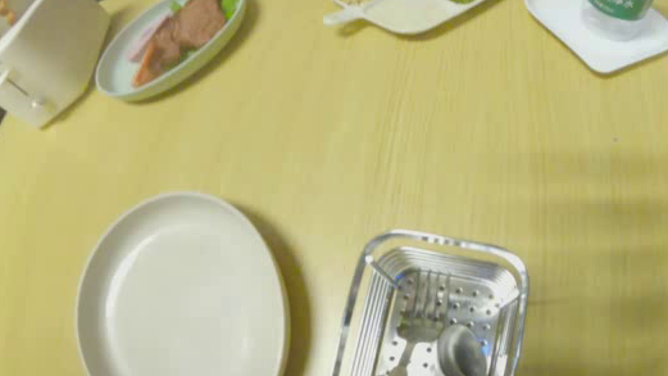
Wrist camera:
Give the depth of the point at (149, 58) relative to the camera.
17.7 in
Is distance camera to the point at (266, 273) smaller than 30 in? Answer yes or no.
yes
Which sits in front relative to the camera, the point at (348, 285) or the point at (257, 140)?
the point at (348, 285)
